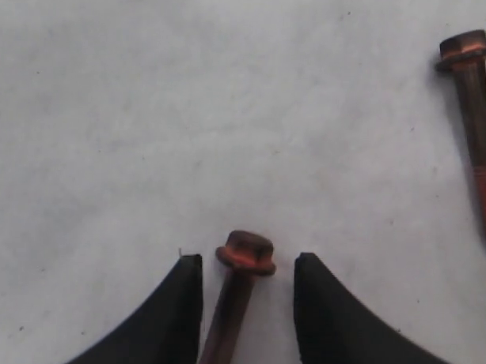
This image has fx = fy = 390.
In the real scene, the bolt @ column 231, row 314 and the spot at pixel column 369, row 159 are separated by 3 inches, point to point.
The distance from the spot at pixel column 109, row 26 to the spot at pixel column 468, row 232 is 6 inches.
From the look of it, the bolt @ column 231, row 314 is 5 inches from the camera.
Looking through the camera, the spot at pixel column 109, row 26 is about 6 inches away.
From the lens, the spot at pixel column 64, row 8 is about 6 inches away.
The image puts the spot at pixel column 369, row 159 at a depth of 6 inches.
